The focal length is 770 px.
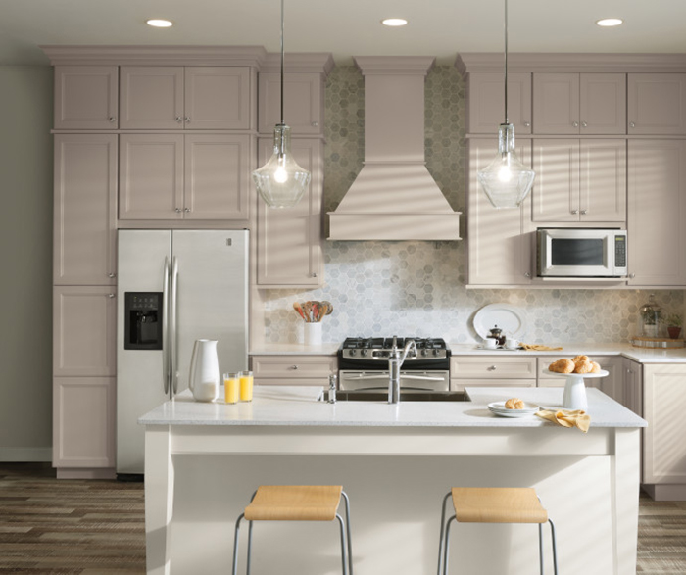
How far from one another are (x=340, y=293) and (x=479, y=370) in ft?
3.93

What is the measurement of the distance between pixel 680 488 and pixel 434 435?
8.47ft

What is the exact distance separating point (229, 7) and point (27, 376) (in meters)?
3.00

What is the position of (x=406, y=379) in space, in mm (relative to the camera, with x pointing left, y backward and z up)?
(-403, -4938, -587)

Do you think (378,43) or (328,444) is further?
(378,43)

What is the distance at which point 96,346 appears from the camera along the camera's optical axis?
16.6ft

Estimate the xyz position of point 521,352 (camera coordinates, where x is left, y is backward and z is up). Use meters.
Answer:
(-1.15, -4.98, -0.42)

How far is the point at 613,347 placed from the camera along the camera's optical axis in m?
5.26

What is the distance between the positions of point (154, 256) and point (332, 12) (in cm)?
188

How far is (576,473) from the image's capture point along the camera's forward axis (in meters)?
3.11

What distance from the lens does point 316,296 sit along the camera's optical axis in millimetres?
5617

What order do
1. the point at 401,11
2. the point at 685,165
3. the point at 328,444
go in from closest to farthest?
the point at 328,444, the point at 401,11, the point at 685,165

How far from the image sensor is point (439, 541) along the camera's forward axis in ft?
9.82

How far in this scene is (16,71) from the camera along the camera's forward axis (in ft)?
18.0

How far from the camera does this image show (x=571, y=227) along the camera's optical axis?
17.0 feet

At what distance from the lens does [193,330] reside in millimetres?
4953

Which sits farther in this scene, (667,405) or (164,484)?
(667,405)

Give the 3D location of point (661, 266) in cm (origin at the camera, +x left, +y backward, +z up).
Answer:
(-212, -514, 14)

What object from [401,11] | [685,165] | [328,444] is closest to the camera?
[328,444]

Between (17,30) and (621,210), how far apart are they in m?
4.00

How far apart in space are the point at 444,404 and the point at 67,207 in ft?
9.97

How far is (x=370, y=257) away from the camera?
18.4ft

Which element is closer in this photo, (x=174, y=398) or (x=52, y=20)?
(x=174, y=398)
